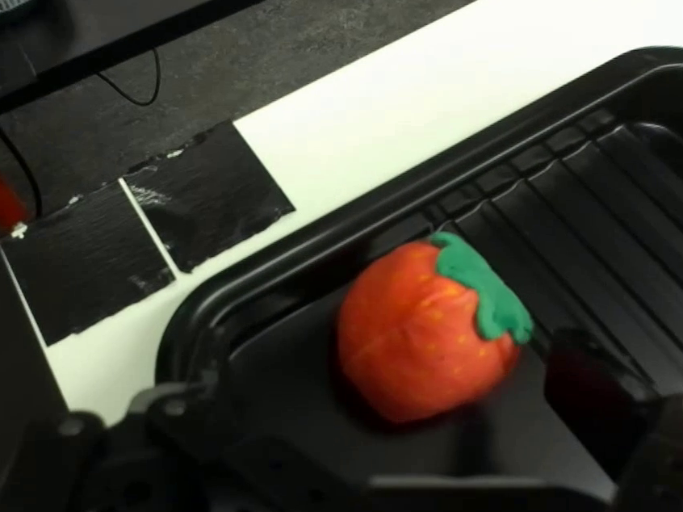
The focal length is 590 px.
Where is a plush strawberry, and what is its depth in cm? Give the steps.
Pixel: (427, 336)
Endpoints: (358, 391), (493, 271)
Apparent size = √((493 − 358)² + (391 − 271)²) = 181 px
Physical size ≈ 5.3 cm
Distance from the camera = focal length × physical size / apparent size = 590 × 5.3 / 181 = 17.3 cm
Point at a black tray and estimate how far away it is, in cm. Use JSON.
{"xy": [625, 199], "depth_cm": 22.2}
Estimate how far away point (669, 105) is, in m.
0.231
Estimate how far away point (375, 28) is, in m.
1.249
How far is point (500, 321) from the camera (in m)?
0.159
